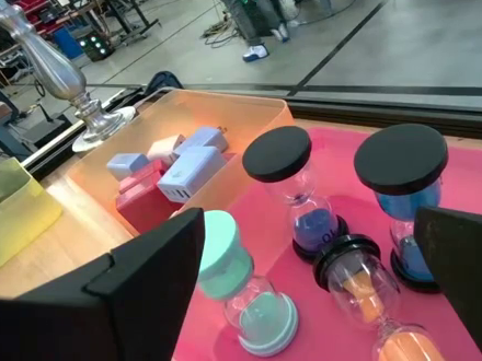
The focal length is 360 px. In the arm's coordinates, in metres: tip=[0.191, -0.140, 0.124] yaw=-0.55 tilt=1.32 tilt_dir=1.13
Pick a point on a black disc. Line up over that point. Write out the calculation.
Black disc: pixel (400, 159)
Going straight down, the gripper lands: below the picture
Offset right in the picture ≈ 0.035 m
Offset up in the picture ≈ 0.067 m
Picture right, in the arm's axes = (cos(yaw), sin(yaw)) = (cos(-0.55), sin(-0.55)) = (0.853, -0.523)
Picture up, in the arm's axes = (-sin(yaw), cos(yaw)) = (0.523, 0.853)
Move = offset right × picture right + offset up × picture up = 0.035 × (0.853, -0.523) + 0.067 × (0.523, 0.853) = (0.065, 0.039) m
New position = tip + move = (0.191, -0.140) + (0.065, 0.039) = (0.256, -0.101) m
Length of the move = √(0.065² + 0.039²) = 0.076 m
Lined up before moving (within 0.02 m)? 0.076 ≥ 0.02, so no
